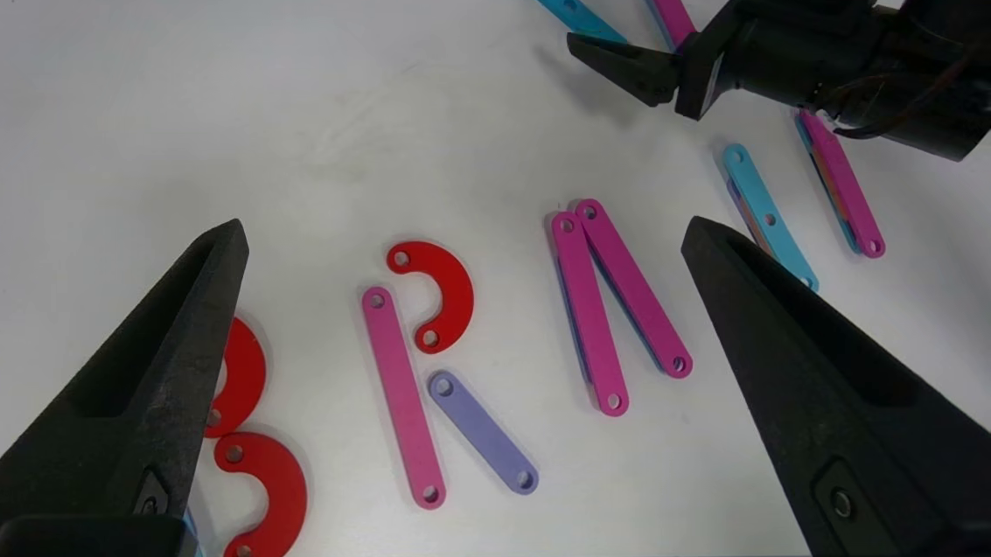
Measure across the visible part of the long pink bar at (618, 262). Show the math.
Real size: about 13.0 cm
Opposite edges: (582, 200), (684, 377)
Size in pixels = sqrt((684 - 582)^2 + (377 - 200)^2) = 204 px
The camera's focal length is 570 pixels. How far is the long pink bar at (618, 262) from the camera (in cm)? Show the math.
Depth = focal length * real size / size in pixels = 570 * 13.0 / 204 = 36.3 cm
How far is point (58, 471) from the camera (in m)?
0.07
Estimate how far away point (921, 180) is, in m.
0.45
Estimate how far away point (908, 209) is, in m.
0.44
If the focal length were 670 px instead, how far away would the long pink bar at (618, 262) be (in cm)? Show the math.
Depth = focal length * real size / size in pixels = 670 * 13.0 / 204 = 42.7 cm
